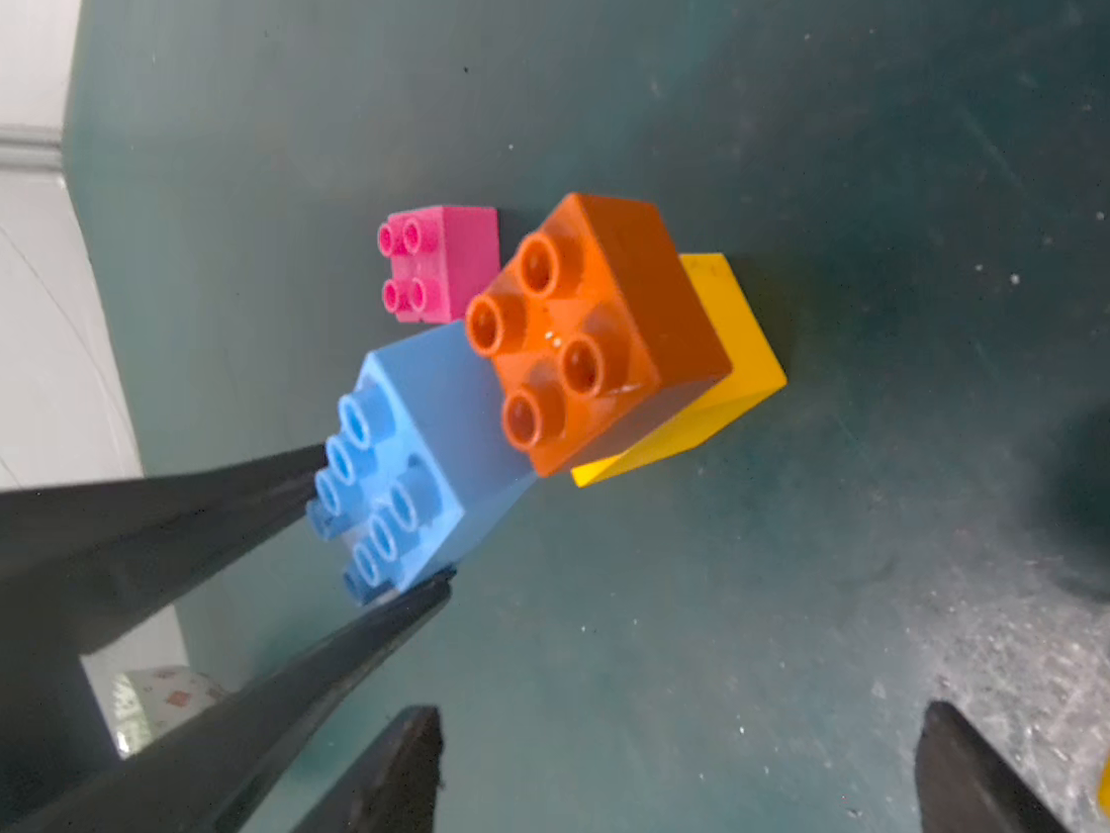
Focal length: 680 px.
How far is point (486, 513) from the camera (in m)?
0.132
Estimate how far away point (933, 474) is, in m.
0.130
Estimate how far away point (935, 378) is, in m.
0.128
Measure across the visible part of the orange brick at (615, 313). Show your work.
True size ≈ 3.6 cm
Opposite edges: (496, 371), (688, 279)
Size in pixels = √((688 − 496)² + (371 − 279)²) = 213 px
